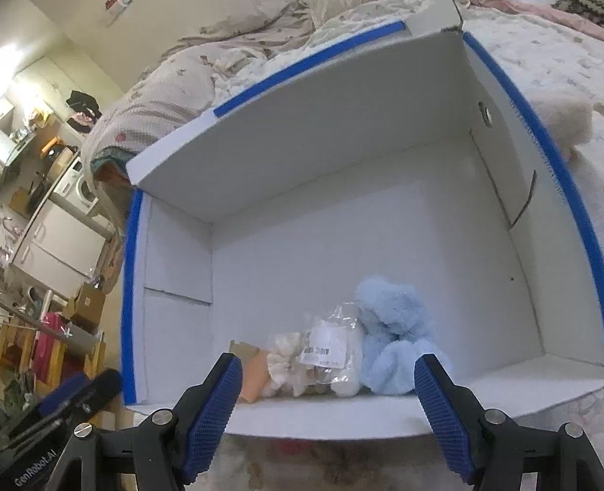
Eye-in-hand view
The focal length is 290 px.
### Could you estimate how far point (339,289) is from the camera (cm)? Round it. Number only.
25

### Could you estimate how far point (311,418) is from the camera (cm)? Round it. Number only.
15

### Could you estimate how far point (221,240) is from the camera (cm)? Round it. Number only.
35

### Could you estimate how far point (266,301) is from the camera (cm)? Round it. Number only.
29

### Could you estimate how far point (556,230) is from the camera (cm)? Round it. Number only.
11

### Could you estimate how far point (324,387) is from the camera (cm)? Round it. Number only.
22

